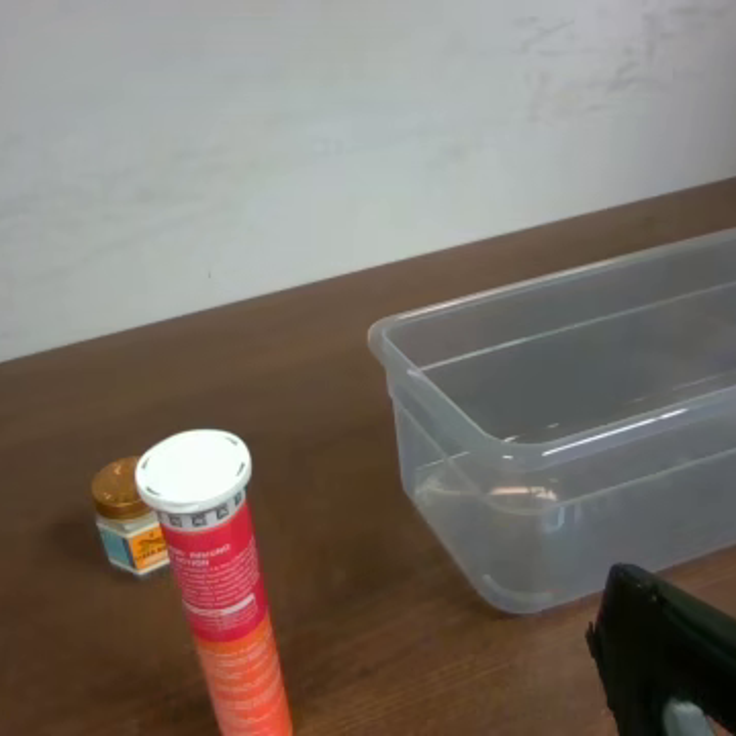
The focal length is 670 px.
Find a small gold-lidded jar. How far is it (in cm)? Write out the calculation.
Pixel: (127, 520)
Opposite edges: (108, 465), (143, 572)
Apparent size = √((143 - 108)² + (572 - 465)²) = 113 px
Physical size ≈ 5.8 cm
Distance from the camera = focal length · physical size / apparent size = 670 · 5.8 / 113 = 34.4 cm
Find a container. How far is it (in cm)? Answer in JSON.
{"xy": [710, 354], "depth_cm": 40.6}
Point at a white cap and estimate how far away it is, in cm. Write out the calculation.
Pixel: (195, 467)
Opposite edges: (140, 488), (249, 452)
Apparent size = √((249 - 140)² + (488 - 452)²) = 115 px
Physical size ≈ 3.1 cm
Distance from the camera = focal length · physical size / apparent size = 670 · 3.1 / 115 = 18.1 cm
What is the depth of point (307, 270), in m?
0.66
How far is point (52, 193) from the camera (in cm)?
56.0
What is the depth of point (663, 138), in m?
0.73
